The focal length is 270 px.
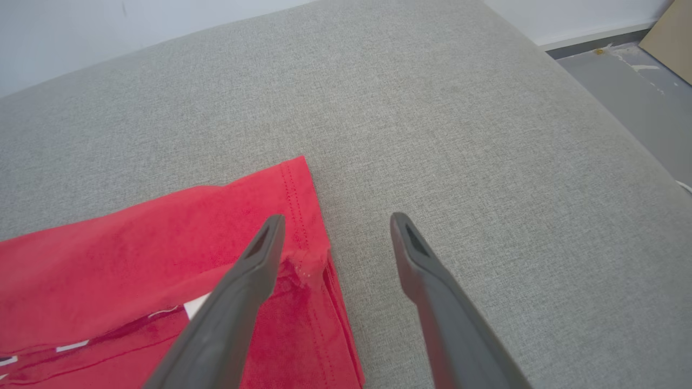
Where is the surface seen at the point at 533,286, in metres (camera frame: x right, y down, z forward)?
(0.114, 0.044, 0.159)

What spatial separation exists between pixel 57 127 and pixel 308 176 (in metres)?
0.266

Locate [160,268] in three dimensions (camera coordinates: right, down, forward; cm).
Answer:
(-11.5, 3.4, 16.2)

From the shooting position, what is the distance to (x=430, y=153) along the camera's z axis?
199 millimetres

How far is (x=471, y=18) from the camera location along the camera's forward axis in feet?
0.962

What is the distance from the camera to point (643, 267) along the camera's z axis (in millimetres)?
162

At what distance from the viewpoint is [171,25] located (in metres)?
0.438

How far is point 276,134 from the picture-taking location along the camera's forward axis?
21.2cm

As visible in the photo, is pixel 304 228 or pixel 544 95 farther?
pixel 544 95

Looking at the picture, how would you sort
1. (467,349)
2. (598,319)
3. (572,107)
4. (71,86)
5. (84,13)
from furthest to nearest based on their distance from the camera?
(84,13)
(71,86)
(572,107)
(598,319)
(467,349)

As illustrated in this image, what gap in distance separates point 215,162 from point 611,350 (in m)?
0.286

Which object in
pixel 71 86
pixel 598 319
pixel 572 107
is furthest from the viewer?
pixel 71 86

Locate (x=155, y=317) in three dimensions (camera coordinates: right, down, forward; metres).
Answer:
(-0.109, 0.059, 0.149)

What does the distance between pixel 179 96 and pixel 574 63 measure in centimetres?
100.8

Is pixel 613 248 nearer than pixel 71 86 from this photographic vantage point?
Yes

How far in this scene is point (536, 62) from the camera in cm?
25.1

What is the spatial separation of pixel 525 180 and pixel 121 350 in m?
0.277

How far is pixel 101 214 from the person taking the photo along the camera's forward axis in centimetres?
18.8

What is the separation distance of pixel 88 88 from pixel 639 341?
0.508 m

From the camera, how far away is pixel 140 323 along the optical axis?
0.149 m

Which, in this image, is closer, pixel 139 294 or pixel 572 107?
pixel 139 294

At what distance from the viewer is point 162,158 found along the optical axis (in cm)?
20.9
